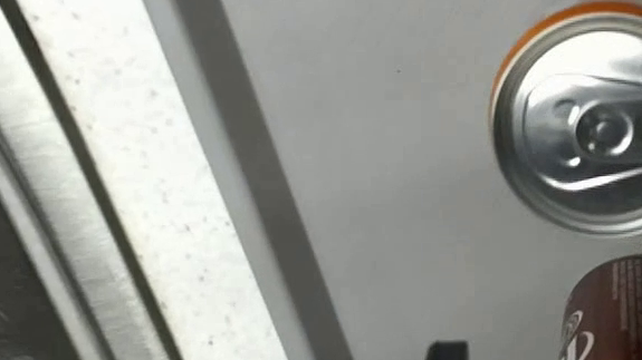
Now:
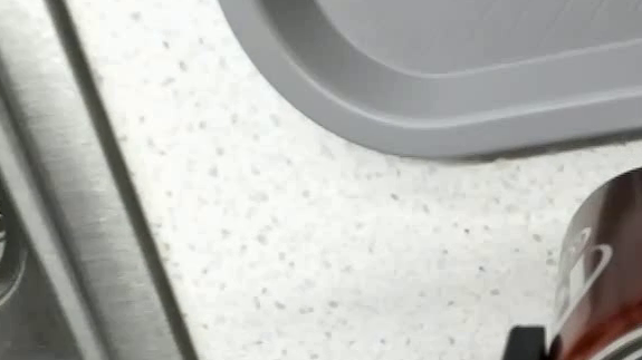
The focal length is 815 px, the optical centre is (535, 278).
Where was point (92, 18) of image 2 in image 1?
out of view
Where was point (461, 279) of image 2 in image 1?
out of view
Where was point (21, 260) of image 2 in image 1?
out of view
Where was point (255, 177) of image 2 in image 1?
out of view
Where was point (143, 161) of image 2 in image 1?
out of view
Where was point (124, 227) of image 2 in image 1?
out of view
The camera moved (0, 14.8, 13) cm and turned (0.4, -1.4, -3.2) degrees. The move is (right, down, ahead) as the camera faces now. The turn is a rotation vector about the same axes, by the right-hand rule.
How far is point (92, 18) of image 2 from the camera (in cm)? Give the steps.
Match in image 1: out of view, so can't triangulate
Depth by eye ≈ 24.3 cm
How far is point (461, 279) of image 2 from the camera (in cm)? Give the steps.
Match in image 1: out of view, so can't triangulate
Depth by eye ≈ 25.9 cm
